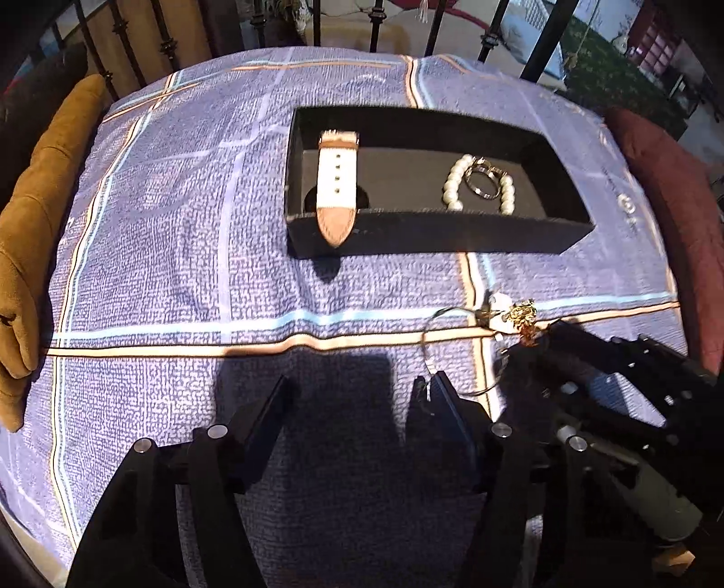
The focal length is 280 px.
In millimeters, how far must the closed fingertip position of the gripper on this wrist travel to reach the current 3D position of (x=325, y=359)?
20

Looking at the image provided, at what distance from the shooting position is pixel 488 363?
14.3 cm

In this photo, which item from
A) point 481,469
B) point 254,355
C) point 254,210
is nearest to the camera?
point 481,469

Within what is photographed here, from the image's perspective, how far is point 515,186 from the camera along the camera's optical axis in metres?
0.190

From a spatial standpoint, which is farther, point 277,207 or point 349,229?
point 277,207

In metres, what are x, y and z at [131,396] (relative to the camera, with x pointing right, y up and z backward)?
(-0.132, -0.053, -0.112)

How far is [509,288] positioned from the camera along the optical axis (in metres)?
0.160

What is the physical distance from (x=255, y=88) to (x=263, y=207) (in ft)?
0.551

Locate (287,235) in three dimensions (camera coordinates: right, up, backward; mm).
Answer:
(-43, 40, -155)

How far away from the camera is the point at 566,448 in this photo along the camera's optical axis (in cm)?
6.3

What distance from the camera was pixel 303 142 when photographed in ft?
0.569

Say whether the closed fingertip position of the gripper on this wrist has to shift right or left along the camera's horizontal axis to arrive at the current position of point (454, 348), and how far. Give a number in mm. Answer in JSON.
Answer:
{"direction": "right", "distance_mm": 51}

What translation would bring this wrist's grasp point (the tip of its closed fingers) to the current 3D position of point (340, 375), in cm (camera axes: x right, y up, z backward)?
(-1.0, 0.0, -0.3)

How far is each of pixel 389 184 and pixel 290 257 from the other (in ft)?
0.278

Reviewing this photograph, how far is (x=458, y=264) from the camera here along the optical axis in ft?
0.533

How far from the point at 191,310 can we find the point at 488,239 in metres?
0.176

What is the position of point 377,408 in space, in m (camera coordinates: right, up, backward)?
(0.008, -0.051, -0.130)

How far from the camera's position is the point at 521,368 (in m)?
0.141

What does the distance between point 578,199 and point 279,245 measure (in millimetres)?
210

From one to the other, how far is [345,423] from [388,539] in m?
0.069

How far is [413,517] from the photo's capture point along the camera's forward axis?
0.359 ft

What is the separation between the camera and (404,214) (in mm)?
123

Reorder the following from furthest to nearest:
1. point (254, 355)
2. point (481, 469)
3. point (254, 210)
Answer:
point (254, 210) → point (254, 355) → point (481, 469)

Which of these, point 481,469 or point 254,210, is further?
point 254,210

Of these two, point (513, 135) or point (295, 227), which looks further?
point (513, 135)

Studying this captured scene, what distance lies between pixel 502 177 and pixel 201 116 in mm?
277

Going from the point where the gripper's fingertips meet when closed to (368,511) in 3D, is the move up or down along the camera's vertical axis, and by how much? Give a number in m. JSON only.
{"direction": "down", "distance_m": 0.067}
